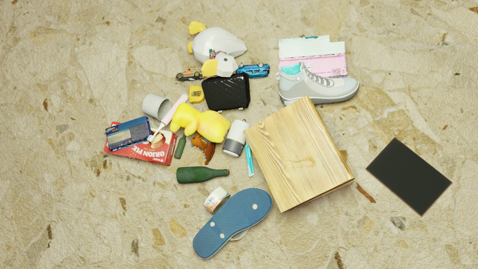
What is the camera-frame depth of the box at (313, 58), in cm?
117.8
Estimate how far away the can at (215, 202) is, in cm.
109.8
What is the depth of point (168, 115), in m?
1.164
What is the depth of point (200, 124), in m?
1.097
